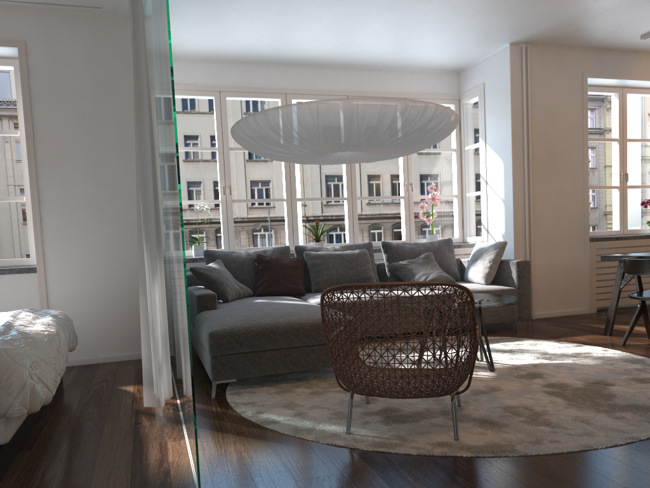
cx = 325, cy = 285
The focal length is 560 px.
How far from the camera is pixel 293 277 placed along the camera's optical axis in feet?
16.9

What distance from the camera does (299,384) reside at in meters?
3.56

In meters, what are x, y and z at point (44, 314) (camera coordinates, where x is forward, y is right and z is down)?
(3.63, -1.81, 0.18)

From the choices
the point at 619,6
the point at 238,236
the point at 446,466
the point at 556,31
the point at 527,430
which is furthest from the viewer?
the point at 238,236

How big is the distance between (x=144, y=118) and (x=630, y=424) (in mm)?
2806

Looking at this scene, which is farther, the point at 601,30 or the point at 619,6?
the point at 601,30

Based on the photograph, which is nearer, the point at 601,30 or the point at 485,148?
the point at 601,30

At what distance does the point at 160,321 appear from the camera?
313 centimetres

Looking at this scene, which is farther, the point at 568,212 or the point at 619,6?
the point at 568,212

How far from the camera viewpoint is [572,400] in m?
2.95

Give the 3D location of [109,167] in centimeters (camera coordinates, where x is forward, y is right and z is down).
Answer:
(454, -174, -96)

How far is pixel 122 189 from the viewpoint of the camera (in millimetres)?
4580

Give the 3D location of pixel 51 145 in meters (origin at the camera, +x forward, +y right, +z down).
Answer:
(4.41, -2.14, -1.11)

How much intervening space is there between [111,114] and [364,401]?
124 inches

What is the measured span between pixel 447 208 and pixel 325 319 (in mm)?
53300

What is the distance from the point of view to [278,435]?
2.64m

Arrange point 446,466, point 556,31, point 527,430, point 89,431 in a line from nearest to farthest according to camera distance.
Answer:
point 446,466, point 527,430, point 89,431, point 556,31

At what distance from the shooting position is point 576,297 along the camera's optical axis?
6.03 metres

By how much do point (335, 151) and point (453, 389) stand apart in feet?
5.53

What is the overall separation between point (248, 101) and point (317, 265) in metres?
57.2

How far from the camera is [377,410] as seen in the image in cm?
294

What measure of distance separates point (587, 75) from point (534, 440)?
4.88 meters

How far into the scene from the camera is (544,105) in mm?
5765
